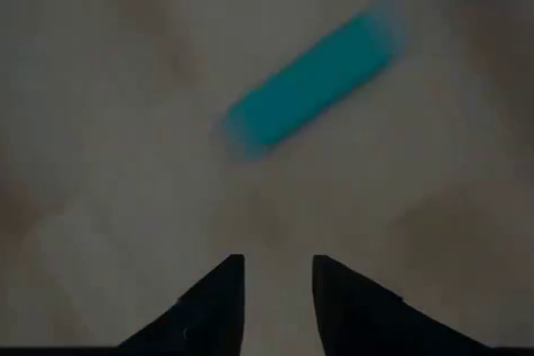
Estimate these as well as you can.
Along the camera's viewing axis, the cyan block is 6.3 inches out.
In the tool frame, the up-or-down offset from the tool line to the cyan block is 2.0 inches up.
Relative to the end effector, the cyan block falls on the right.
